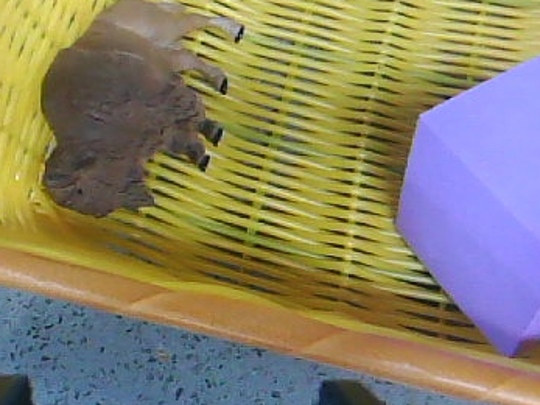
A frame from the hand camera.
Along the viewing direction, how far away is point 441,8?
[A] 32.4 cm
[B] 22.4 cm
[A]
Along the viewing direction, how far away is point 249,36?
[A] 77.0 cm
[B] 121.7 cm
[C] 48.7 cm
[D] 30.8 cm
[D]
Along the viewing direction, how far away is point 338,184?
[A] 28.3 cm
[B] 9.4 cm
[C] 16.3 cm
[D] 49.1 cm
[A]
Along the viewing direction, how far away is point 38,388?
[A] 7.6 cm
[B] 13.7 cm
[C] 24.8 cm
[C]
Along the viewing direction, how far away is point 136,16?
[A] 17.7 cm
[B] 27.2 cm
[B]
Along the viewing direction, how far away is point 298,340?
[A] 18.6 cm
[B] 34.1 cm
[A]
